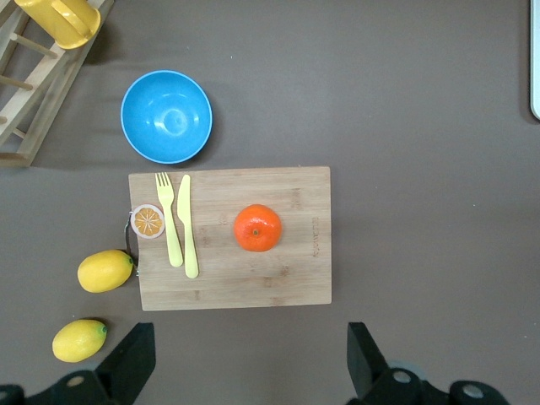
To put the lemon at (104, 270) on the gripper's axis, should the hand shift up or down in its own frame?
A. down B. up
A. down
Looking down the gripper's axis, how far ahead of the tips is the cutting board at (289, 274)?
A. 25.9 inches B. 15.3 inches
B. 15.3 inches
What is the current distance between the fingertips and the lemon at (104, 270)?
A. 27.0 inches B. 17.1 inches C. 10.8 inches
B. 17.1 inches
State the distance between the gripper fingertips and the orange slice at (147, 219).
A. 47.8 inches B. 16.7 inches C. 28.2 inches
B. 16.7 inches
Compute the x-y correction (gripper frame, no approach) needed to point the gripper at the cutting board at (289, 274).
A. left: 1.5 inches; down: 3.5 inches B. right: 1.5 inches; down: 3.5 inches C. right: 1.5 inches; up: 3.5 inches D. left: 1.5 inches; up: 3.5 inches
B. right: 1.5 inches; down: 3.5 inches
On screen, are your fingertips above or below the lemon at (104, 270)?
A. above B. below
B. below
